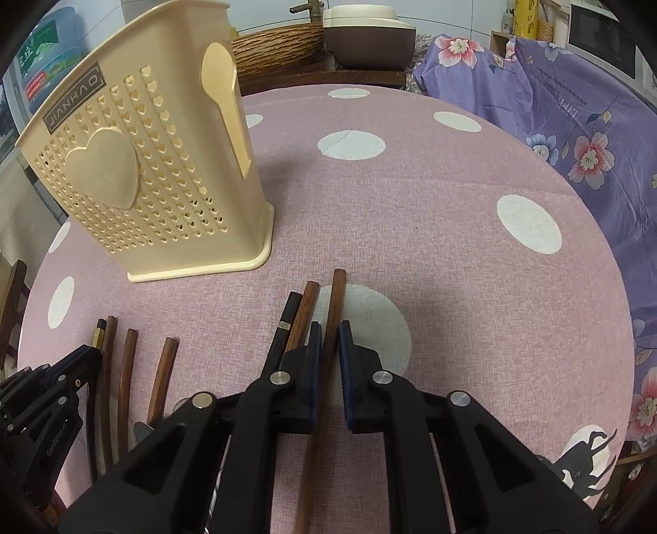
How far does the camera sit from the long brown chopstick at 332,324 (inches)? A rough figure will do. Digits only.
5
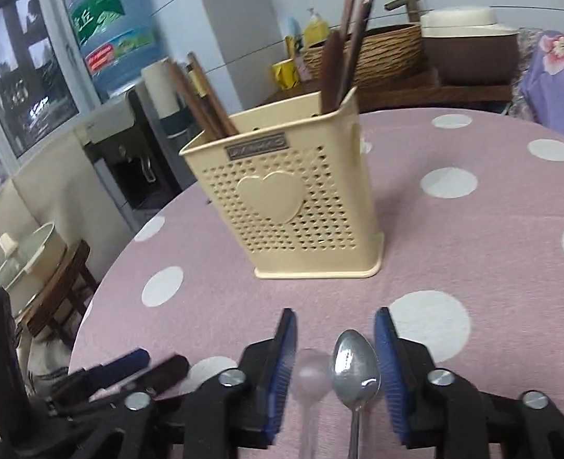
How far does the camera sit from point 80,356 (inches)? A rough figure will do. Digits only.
14
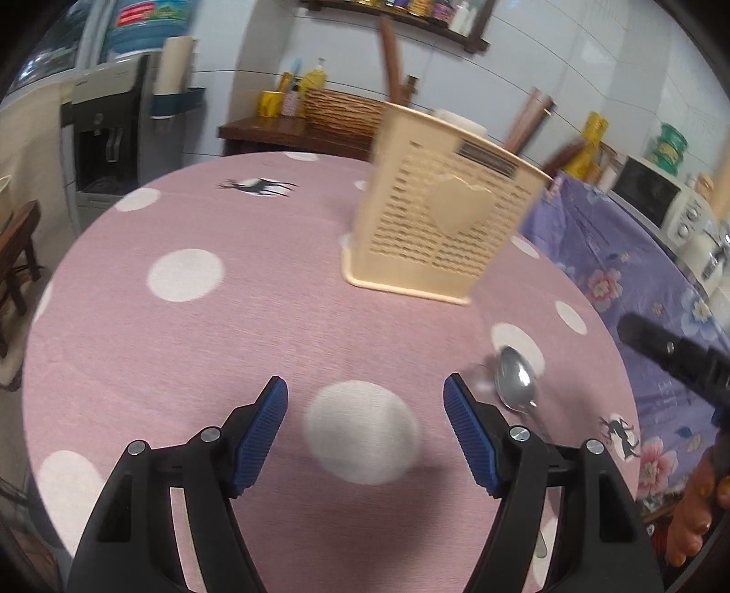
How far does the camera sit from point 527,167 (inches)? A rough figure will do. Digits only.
7
